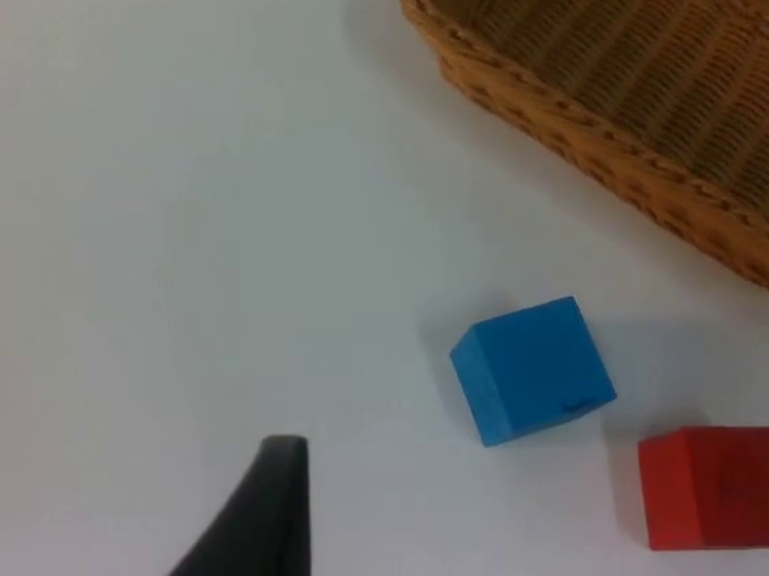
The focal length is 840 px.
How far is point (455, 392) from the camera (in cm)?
40.8
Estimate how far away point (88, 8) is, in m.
0.47
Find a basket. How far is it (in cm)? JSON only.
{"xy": [611, 32], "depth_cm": 48.4}
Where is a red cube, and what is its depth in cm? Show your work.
Location: (703, 473)
Edges: (703, 427), (703, 547)
Span in pixels = 547 − 427 = 120 px
Physical span ≈ 4.9 cm
Depth = focal length × physical span / span in pixels = 840 × 4.9 / 120 = 34.3 cm
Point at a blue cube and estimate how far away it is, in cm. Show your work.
Location: (528, 365)
Edges: (466, 394), (595, 345)
Span in pixels = √((595 − 466)² + (394 − 345)²) = 138 px
Physical span ≈ 6.3 cm
Depth = focal length × physical span / span in pixels = 840 × 6.3 / 138 = 38.3 cm
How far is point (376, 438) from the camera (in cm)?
39.6
